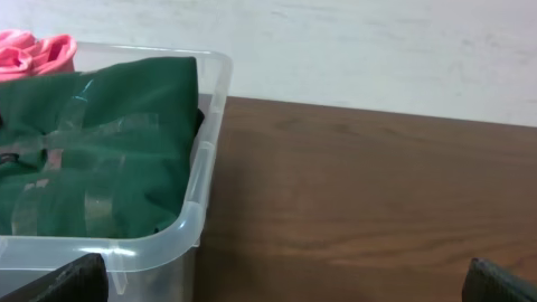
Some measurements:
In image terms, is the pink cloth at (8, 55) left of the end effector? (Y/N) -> Y
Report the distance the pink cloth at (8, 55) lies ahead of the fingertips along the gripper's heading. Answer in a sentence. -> The pink cloth at (8, 55) lies ahead of the gripper tips, along the gripper axis, by 0.200 m.
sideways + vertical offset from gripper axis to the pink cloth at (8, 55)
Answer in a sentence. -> The sideways and vertical offset from the gripper's axis to the pink cloth at (8, 55) is 0.207 m to the left and 0.026 m up.
